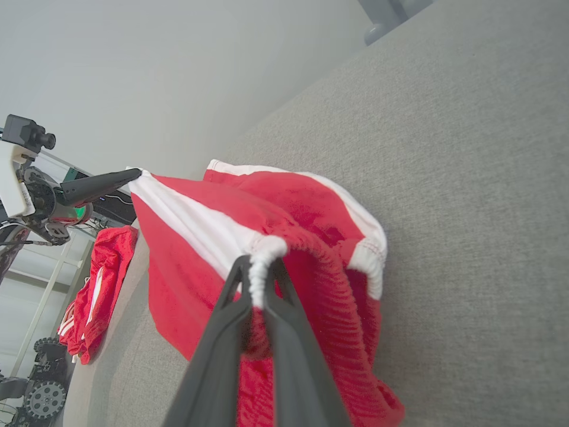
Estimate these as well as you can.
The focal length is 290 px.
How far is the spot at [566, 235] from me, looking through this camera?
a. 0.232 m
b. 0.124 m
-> b
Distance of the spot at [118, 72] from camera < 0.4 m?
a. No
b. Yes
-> a
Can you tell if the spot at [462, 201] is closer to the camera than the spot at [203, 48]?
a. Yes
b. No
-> a
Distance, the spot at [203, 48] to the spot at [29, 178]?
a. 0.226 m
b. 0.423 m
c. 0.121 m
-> b
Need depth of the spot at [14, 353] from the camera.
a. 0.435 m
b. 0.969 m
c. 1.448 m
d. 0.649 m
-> c
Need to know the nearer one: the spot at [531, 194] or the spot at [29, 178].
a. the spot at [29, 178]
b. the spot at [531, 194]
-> b
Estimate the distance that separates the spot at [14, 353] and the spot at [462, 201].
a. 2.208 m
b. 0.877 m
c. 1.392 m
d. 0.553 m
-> a
